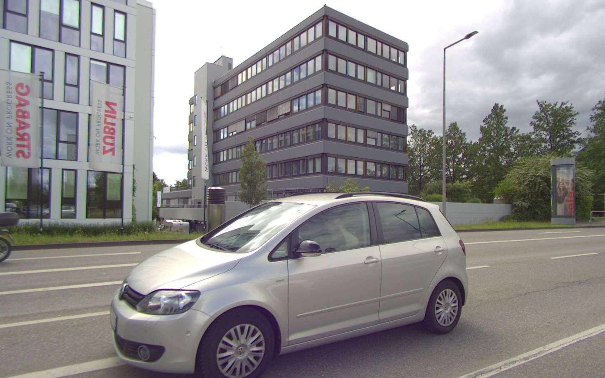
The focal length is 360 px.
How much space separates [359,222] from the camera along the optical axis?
146 inches

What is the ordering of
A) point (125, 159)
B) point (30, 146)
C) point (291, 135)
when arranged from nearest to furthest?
point (30, 146) < point (125, 159) < point (291, 135)

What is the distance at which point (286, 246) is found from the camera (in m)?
3.21

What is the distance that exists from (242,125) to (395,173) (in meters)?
21.1

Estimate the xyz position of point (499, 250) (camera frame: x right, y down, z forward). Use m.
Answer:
(6.19, 1.87, 11.42)

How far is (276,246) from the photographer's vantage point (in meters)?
3.24

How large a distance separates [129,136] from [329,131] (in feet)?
76.3

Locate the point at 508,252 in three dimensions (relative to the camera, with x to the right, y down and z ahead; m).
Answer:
(6.28, 1.87, 11.10)

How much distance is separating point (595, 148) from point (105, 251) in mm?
54757

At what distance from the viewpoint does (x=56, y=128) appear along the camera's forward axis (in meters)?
21.6

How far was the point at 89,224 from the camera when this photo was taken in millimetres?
21436

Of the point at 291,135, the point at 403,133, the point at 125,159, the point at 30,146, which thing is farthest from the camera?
the point at 403,133

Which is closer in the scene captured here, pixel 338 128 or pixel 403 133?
pixel 338 128

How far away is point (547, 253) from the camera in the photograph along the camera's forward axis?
1090cm

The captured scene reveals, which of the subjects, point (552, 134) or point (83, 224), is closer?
point (83, 224)

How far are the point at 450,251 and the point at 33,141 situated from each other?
59.1 feet

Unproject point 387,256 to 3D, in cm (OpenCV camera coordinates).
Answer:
(86, 67, 366)

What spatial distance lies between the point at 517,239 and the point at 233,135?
135ft

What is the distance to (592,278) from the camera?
754 cm

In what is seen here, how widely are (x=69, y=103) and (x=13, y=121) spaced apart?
739 centimetres

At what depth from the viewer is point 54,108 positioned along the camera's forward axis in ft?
70.7

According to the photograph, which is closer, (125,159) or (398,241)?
(398,241)

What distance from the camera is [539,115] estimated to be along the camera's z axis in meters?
50.3
